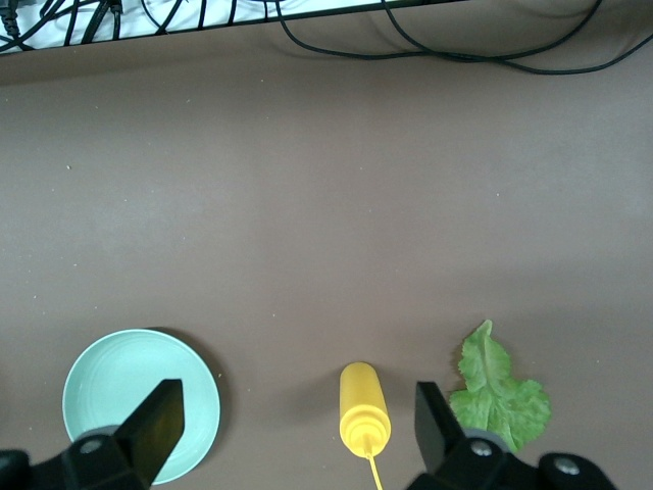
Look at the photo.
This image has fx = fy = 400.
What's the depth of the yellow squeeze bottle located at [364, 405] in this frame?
around 37 cm
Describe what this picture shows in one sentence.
A pale mint-green plate, a yellow squeeze bottle and a green lettuce leaf are on a grey-brown surface, with black gripper fingers at the bottom and black cables at the top.
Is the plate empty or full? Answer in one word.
Empty
